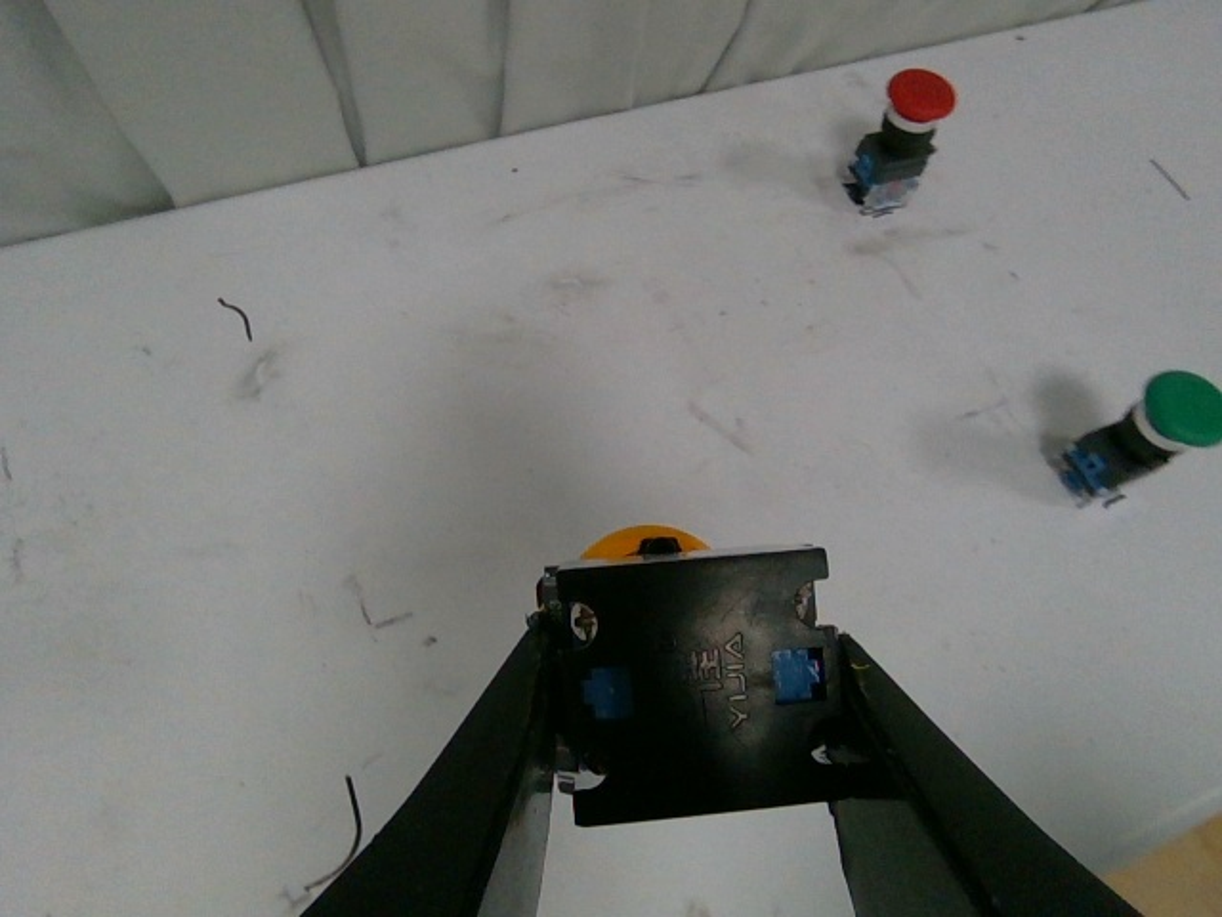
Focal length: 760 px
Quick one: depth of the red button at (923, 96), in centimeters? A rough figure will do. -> It's about 41 centimeters away.
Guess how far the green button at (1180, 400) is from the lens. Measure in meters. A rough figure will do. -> Around 0.33 meters.
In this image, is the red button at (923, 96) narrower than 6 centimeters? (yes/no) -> yes
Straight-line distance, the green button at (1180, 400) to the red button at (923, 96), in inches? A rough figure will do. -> About 8 inches apart.
